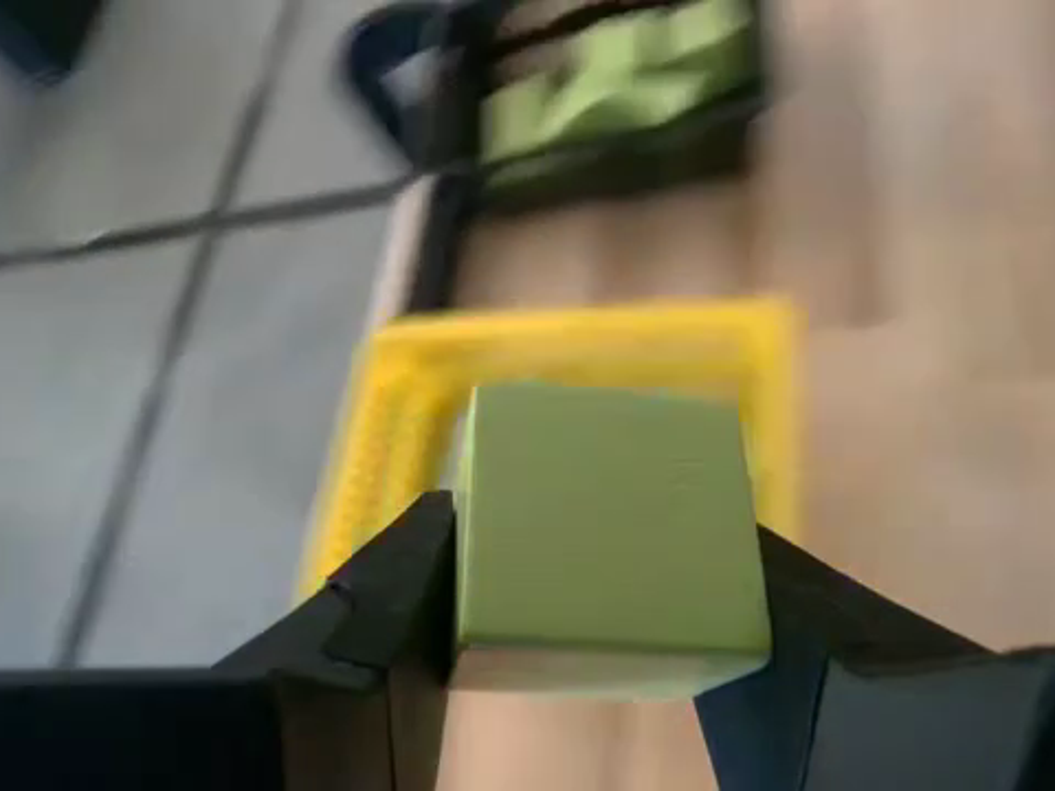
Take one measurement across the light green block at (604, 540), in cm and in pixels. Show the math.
Physical size: about 3.2 cm
Edges: (457, 539), (756, 542)
Size in the image = sqrt((756 - 457)^2 + (542 - 539)^2) = 299 px
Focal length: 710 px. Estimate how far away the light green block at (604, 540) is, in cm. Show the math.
Distance from the camera = focal length * physical size / size in the image = 710 * 3.2 / 299 = 7.6 cm
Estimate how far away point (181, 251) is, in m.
1.976
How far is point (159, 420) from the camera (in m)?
1.718
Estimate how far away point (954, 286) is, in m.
0.250
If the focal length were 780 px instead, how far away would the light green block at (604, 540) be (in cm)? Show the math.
Distance from the camera = focal length * physical size / size in the image = 780 * 3.2 / 299 = 8.3 cm
